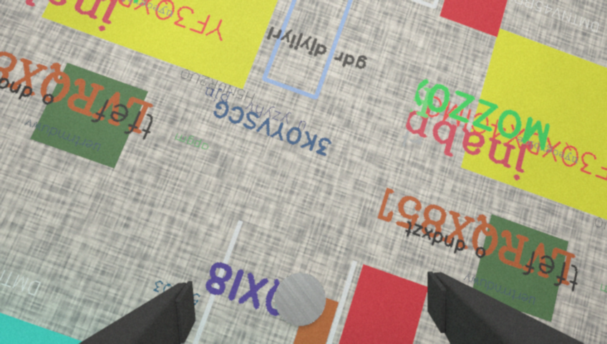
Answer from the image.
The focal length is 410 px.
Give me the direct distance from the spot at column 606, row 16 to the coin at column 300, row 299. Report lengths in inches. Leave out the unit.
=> 9.7
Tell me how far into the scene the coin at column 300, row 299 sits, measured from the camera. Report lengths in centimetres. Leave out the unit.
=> 20.4
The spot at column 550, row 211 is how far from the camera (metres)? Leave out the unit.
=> 0.225
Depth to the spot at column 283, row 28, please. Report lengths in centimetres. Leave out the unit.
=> 23.0
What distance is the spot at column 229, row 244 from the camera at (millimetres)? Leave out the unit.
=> 208
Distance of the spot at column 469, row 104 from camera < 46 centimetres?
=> Yes.
